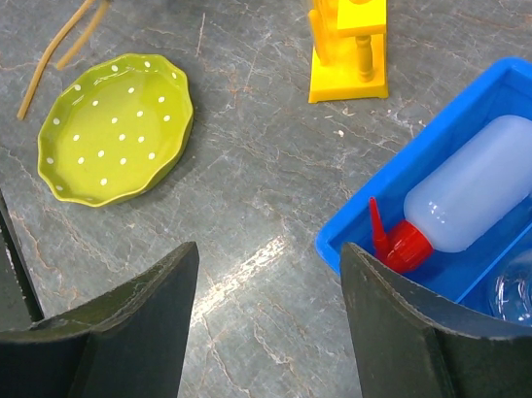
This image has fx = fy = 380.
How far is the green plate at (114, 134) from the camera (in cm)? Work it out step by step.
True span ≈ 19.2 cm
Edge pixels: (53, 194), (178, 69)
Apparent span = sqrt((178 - 53)^2 + (194 - 69)^2) = 177 px
Depth = focal length * true span / apparent span = 380 * 19.2 / 177 = 41.2 cm
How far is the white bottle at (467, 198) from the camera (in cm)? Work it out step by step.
True span ≈ 5.6 cm
Edge pixels: (439, 166), (492, 226)
Apparent span = sqrt((492 - 439)^2 + (226 - 166)^2) = 80 px
Depth = focal length * true span / apparent span = 380 * 5.6 / 80 = 26.6 cm
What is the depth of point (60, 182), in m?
0.42
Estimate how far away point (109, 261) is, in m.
0.39
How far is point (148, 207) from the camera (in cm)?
39.9
